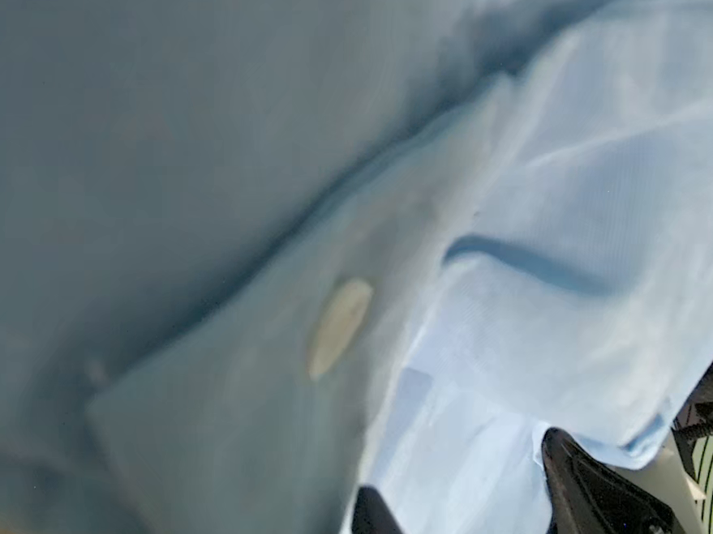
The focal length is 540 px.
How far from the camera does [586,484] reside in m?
0.307

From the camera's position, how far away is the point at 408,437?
0.144m

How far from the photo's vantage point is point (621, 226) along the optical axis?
0.118 metres

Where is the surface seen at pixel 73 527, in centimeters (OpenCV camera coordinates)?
(-4.1, 3.5, 7.8)

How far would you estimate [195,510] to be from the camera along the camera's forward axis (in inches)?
3.26

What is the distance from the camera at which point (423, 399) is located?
0.141 metres

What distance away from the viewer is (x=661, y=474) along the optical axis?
36.1 centimetres

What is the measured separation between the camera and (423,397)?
0.460 feet

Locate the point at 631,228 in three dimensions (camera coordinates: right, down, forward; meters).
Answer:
(0.054, -0.008, 0.119)

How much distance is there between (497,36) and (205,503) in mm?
77

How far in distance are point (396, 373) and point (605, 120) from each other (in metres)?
0.055

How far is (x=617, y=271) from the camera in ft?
0.406

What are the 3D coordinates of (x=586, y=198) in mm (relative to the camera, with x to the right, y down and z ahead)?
(43, -13, 111)

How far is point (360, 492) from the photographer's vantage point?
95 millimetres
